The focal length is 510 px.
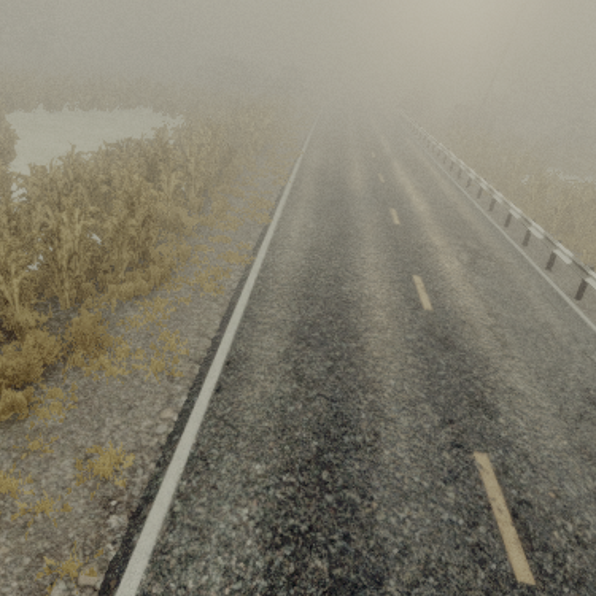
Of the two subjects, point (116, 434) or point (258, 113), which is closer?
point (116, 434)

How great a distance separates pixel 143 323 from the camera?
8667 mm

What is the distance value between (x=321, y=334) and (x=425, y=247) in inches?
251

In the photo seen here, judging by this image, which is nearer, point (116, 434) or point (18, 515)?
point (18, 515)

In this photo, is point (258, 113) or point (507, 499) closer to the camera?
point (507, 499)

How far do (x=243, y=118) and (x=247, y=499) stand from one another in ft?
72.9

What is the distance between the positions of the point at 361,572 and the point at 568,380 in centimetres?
572

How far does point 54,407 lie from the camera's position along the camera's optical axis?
6.40 m

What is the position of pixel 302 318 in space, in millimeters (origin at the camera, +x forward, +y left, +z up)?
(9402, -46, -350)

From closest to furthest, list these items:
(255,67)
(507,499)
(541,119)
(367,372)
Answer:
(507,499)
(367,372)
(255,67)
(541,119)

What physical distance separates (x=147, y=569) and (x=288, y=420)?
2617 mm

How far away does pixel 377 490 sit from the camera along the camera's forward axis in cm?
596

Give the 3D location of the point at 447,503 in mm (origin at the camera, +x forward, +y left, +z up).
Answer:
(5988, -1621, -2254)

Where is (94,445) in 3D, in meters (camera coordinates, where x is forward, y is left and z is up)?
(5.89, 2.42, -1.73)

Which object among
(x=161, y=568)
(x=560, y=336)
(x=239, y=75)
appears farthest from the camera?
(x=239, y=75)

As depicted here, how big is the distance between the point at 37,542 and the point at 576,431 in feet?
23.1

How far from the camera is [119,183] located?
1160cm

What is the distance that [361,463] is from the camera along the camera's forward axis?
6.30 m

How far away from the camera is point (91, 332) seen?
7482mm

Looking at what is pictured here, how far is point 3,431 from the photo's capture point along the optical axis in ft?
19.5
